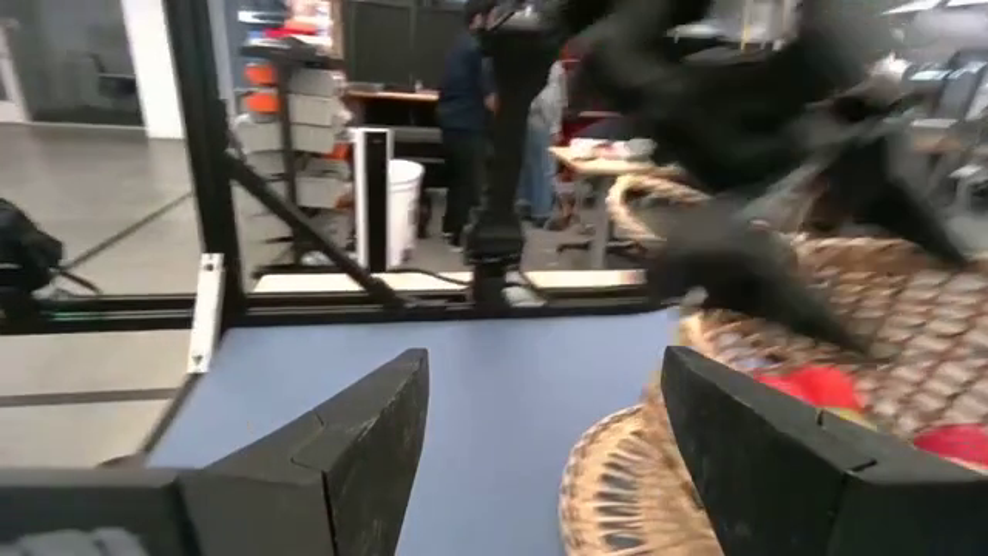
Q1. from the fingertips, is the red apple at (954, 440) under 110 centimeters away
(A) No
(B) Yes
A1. (B)

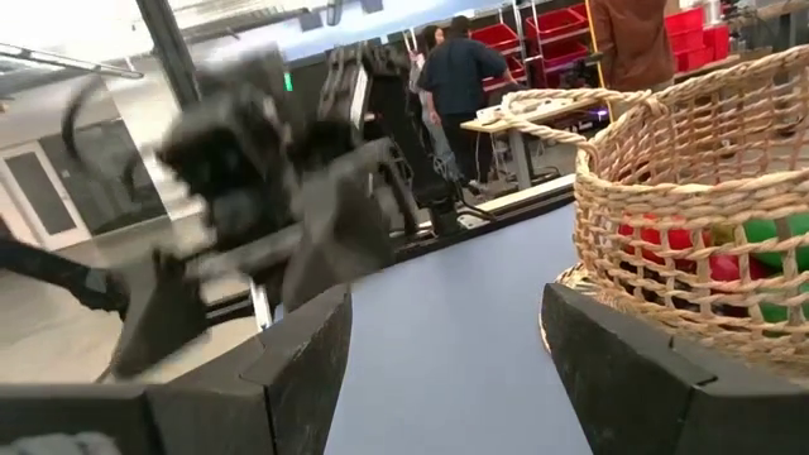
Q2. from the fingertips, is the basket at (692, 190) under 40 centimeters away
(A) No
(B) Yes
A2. (B)

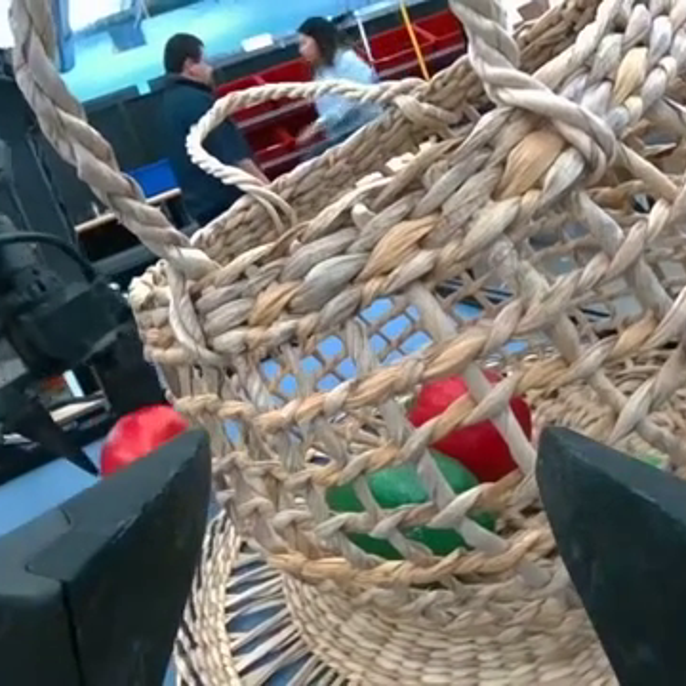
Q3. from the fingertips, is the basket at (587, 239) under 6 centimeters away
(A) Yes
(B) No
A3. (B)

